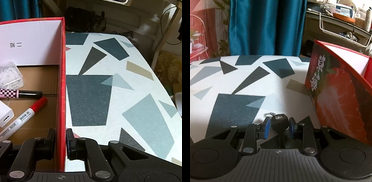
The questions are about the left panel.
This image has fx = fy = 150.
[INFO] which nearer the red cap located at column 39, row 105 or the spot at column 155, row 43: red cap located at column 39, row 105
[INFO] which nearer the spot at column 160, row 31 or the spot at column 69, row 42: spot at column 69, row 42
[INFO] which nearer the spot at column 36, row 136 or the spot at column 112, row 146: spot at column 112, row 146
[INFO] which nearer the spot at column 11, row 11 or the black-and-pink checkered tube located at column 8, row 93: black-and-pink checkered tube located at column 8, row 93
